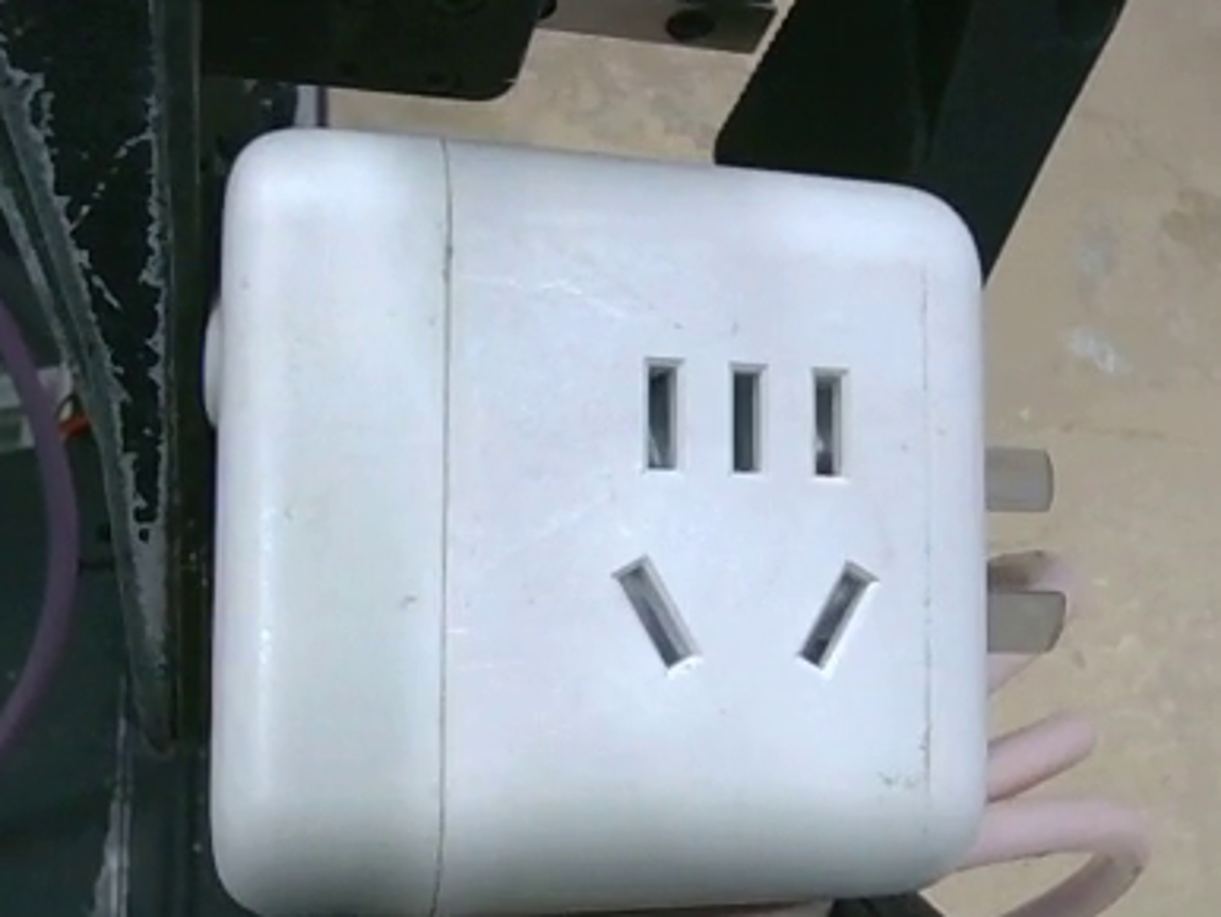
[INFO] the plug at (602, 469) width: 2.2 in
